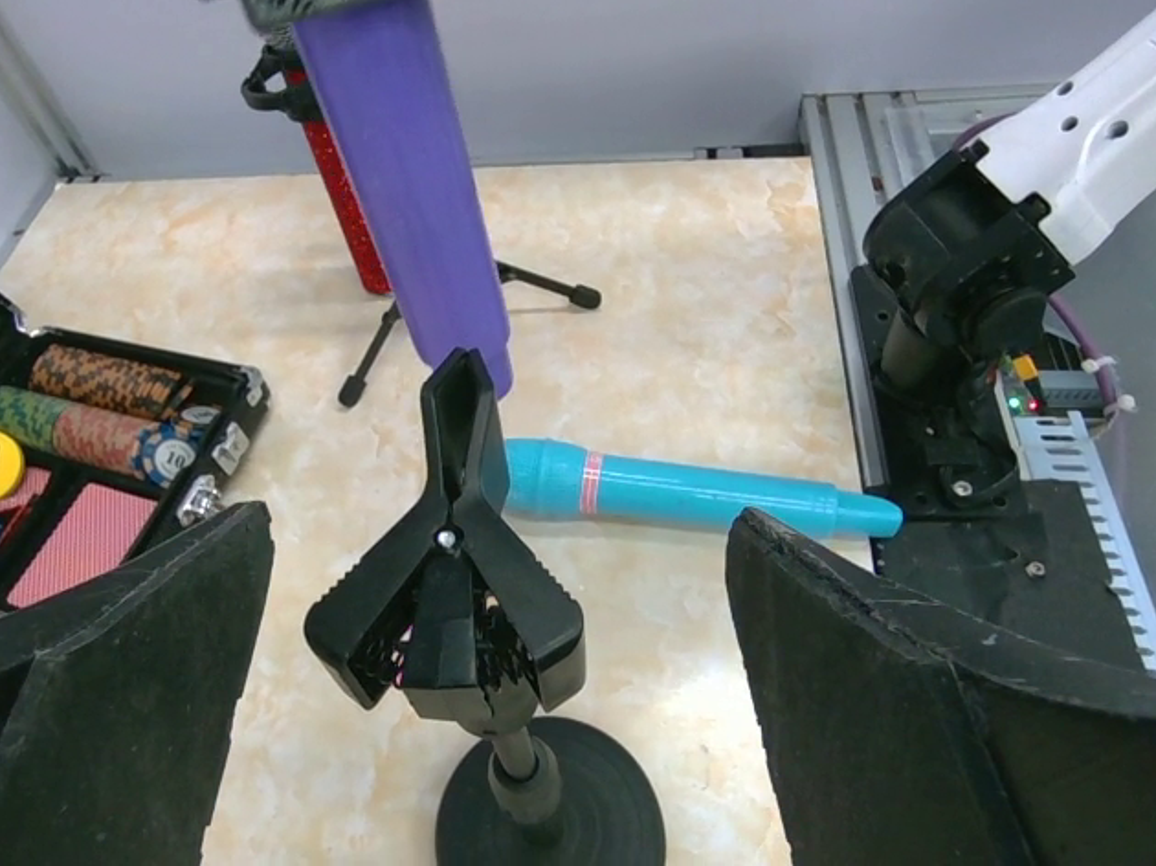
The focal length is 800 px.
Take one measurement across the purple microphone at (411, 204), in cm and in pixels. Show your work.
Real size ≈ 3.1 cm
Endpoints: (364, 216), (476, 188)
Size in the image = √((476 - 364)² + (216 - 188)²) = 115 px
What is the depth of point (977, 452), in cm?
45.3
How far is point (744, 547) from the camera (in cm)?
13.6
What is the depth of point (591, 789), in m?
0.39
